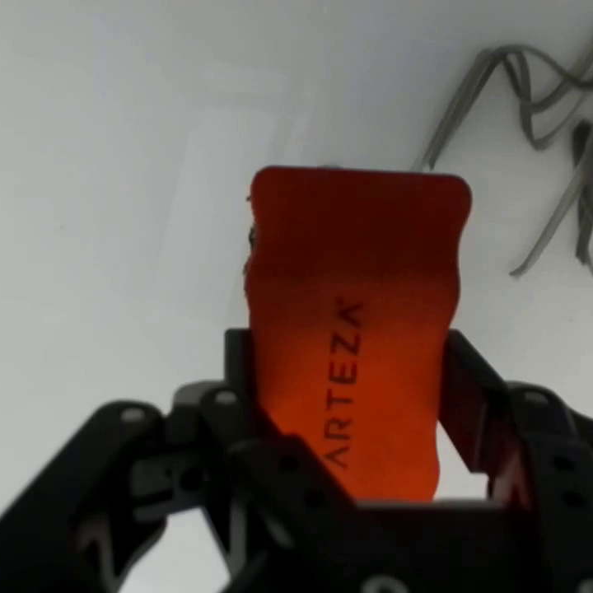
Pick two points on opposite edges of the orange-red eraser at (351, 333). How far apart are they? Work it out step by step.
True size ≈ 4.9 cm
Opposite edges: (250, 327), (444, 340)
Apparent size = √((444 - 250)² + (340 - 327)²) = 194 px
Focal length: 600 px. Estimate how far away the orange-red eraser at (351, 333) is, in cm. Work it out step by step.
Distance = focal length × true size / apparent size = 600 × 4.9 / 194 = 15.2 cm
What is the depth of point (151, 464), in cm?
11.3
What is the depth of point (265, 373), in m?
0.152
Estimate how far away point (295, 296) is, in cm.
14.9
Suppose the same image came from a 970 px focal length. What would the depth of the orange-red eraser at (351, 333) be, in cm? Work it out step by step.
Distance = focal length × true size / apparent size = 970 × 4.9 / 194 = 24.5 cm
